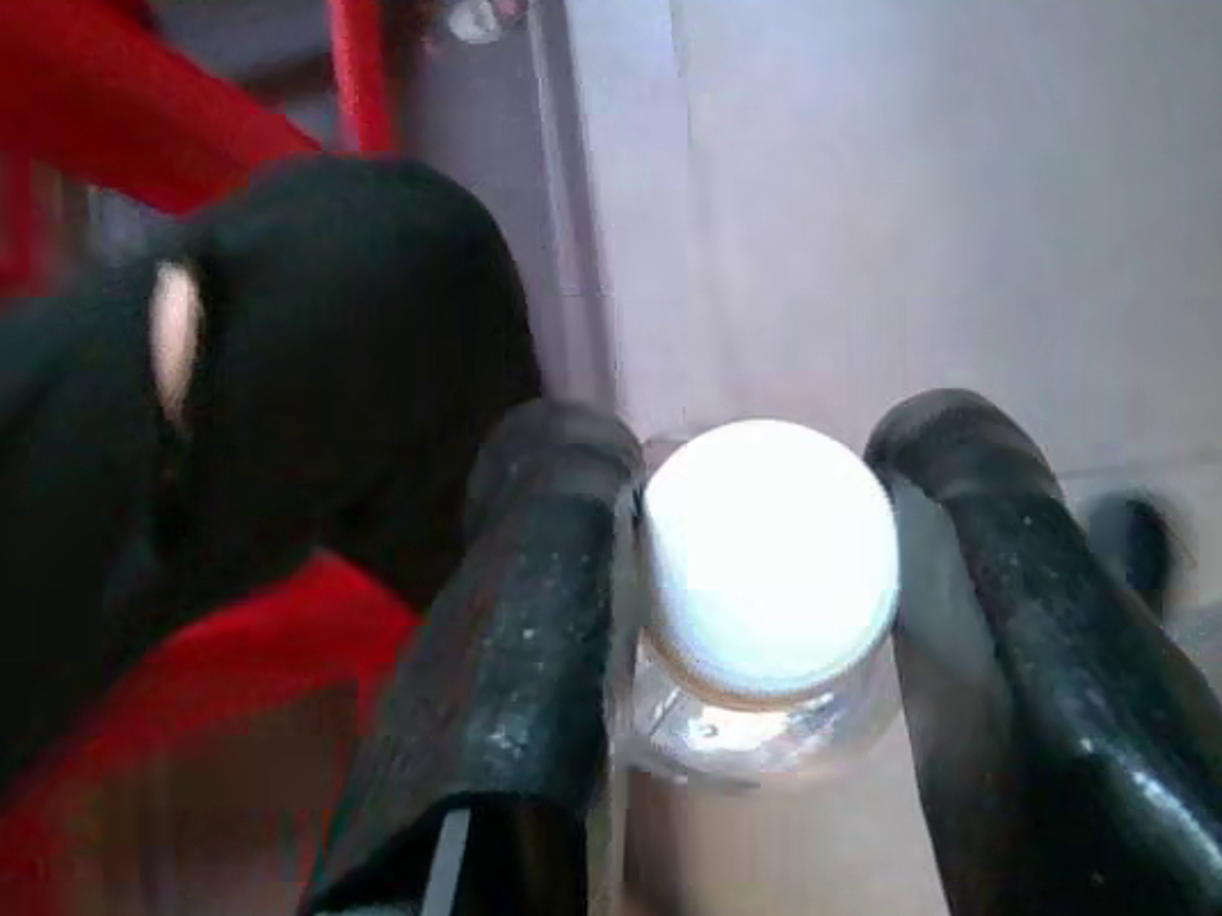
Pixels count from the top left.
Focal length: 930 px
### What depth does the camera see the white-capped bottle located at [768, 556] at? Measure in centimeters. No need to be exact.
Around 9 cm.

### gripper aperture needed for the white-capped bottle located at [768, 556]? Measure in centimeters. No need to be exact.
My estimate is 2 cm.

